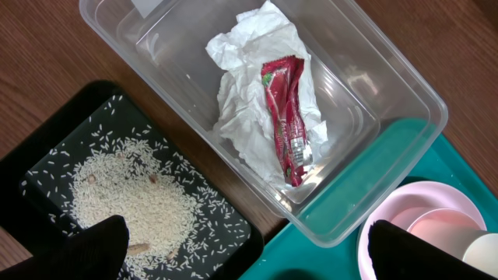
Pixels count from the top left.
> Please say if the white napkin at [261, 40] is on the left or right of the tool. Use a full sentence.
To center on the white napkin at [261, 40], the arm must translate right.
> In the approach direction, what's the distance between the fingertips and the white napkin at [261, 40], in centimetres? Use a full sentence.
Counting only the direction the gripper points, the white napkin at [261, 40] is ahead of the jaw tips by 24 centimetres.
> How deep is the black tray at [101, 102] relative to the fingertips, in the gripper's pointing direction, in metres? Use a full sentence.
Along the tool axis, the black tray at [101, 102] sits beyond the tool tip by 0.22 metres.
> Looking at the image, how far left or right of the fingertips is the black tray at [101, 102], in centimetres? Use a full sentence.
The arm's lateral step to align the jaws with the black tray at [101, 102] is 18 centimetres left.
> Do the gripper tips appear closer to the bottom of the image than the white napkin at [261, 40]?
Yes.
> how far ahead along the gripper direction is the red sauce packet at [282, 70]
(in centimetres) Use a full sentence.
The along-axis distance from the fingertips to the red sauce packet at [282, 70] works out to 21 centimetres.
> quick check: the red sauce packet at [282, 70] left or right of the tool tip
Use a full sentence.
From the hand's current position, the red sauce packet at [282, 70] is to the right.
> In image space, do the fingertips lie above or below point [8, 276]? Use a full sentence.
The fingertips appear above point [8, 276] in the camera image.
